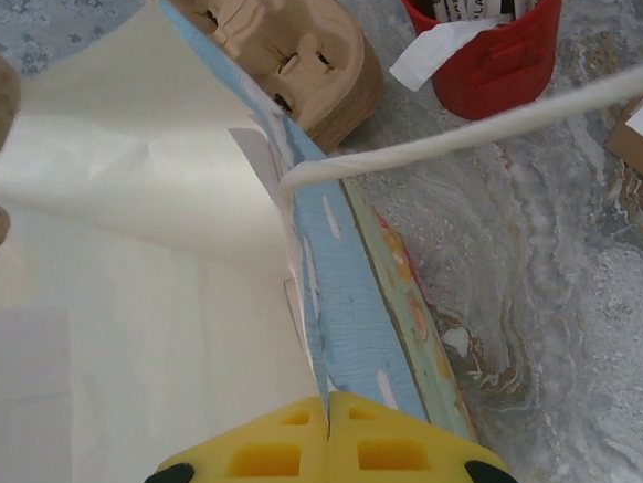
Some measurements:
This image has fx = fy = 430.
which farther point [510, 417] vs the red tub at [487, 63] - Point [510, 417]
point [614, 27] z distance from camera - 31 cm
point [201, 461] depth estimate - 6 cm
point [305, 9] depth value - 31 cm
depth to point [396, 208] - 36 cm
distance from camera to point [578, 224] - 30 cm
